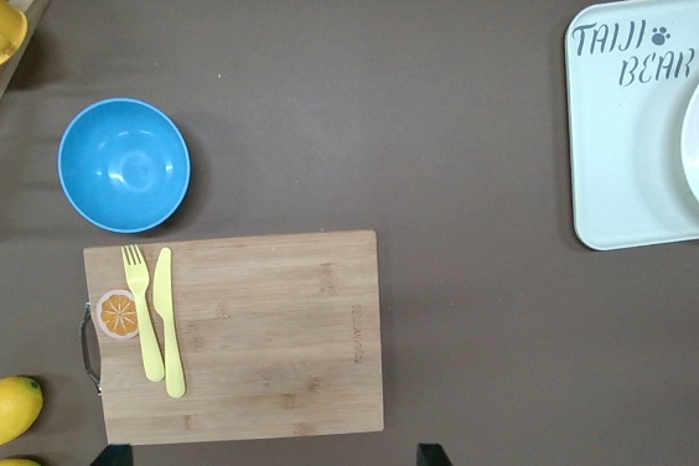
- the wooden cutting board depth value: 55 centimeters
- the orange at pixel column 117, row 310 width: 5 centimeters
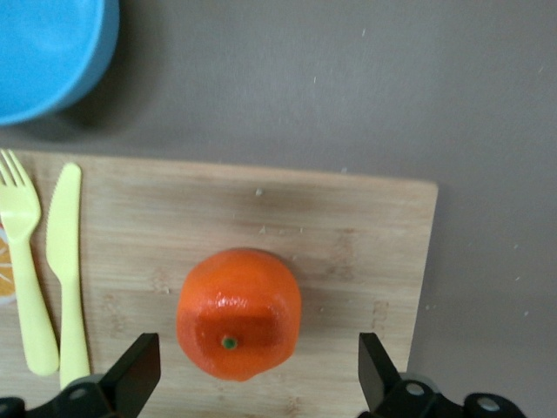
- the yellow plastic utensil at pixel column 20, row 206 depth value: 21 centimeters
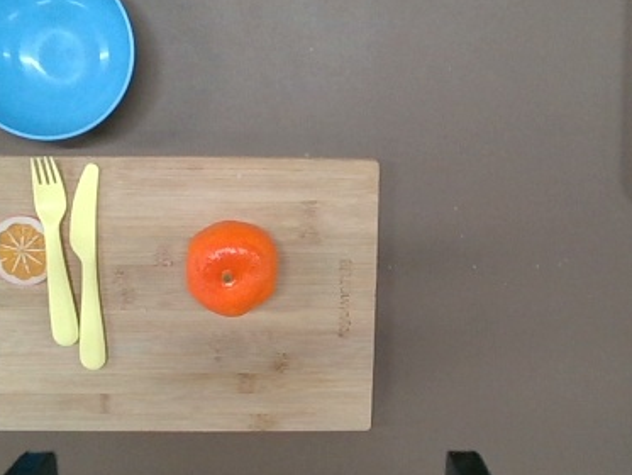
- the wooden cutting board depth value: 56 centimeters
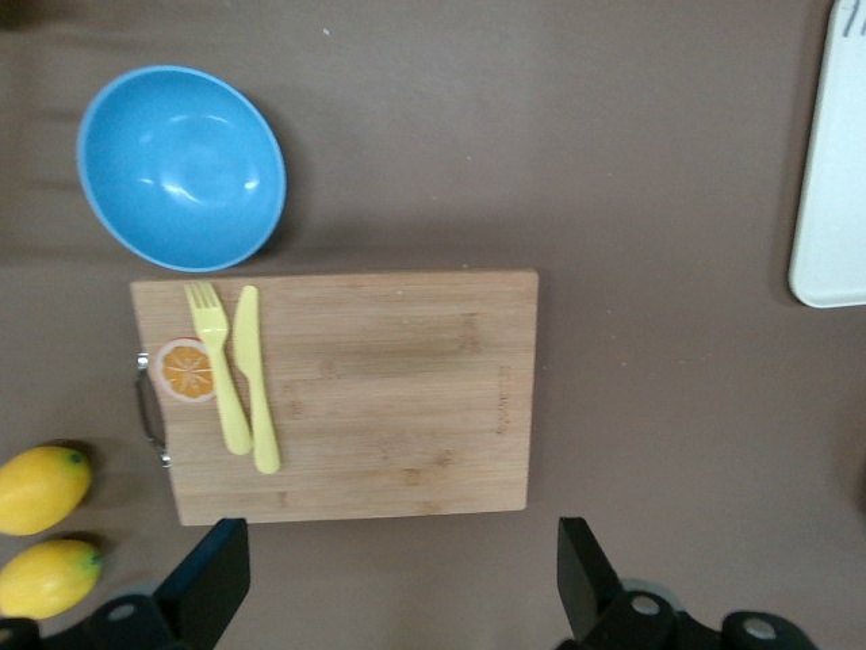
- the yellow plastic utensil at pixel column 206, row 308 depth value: 42 centimeters
